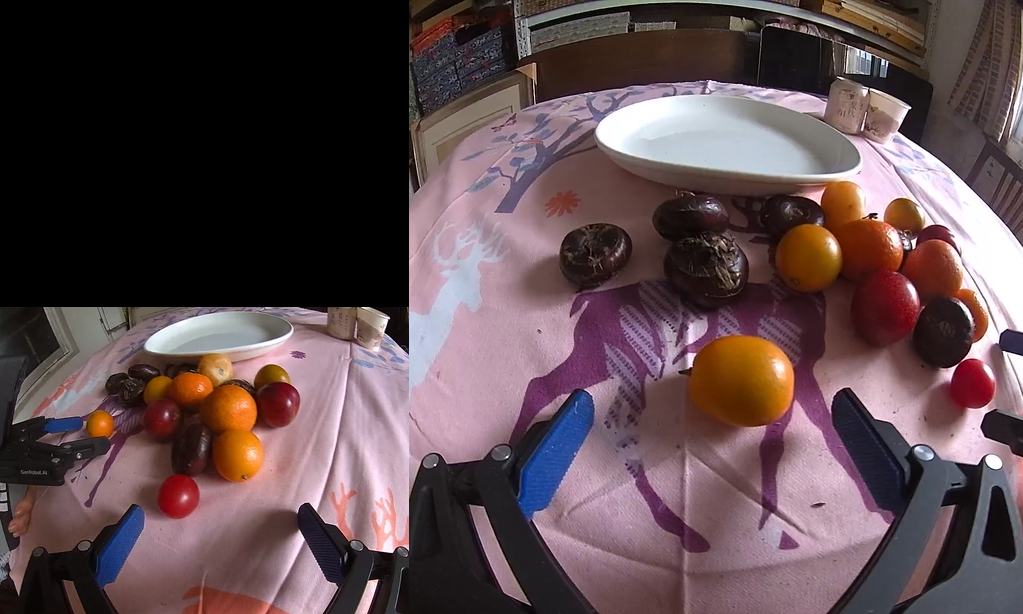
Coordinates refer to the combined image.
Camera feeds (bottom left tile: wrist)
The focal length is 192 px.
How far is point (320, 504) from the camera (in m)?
0.12
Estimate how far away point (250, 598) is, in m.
0.09
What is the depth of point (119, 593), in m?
0.09
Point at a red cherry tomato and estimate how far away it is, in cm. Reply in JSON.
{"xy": [178, 496], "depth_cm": 11.2}
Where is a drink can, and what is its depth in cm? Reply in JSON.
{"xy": [341, 318], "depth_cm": 24.8}
